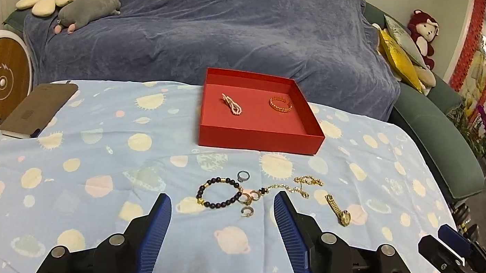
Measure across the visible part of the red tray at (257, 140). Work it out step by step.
True span ≈ 25.8 cm
Opposite edges: (200, 106), (315, 116)
Apparent span = sqrt((315 - 200)^2 + (116 - 106)^2) = 115 px
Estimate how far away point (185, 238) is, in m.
0.261
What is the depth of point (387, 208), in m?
0.338
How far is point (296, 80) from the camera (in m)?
0.945
